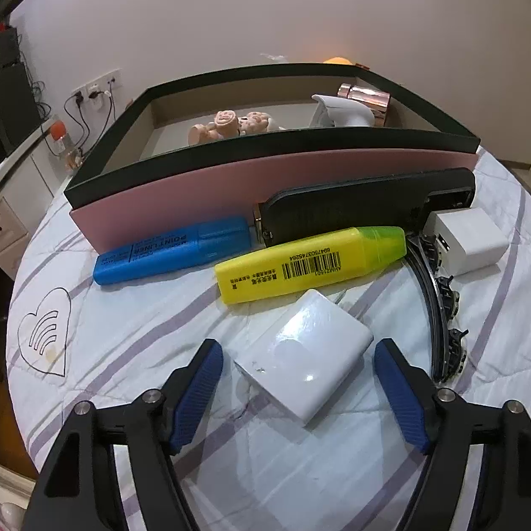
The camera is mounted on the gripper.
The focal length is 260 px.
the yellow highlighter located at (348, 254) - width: 2.5 cm
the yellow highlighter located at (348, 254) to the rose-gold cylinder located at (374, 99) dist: 18.8 cm
